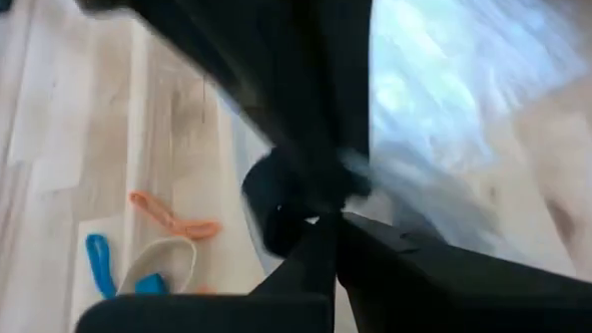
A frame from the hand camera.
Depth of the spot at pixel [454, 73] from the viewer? 24 centimeters
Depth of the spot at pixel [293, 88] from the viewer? 6 centimeters
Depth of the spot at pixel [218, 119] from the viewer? 28 centimeters
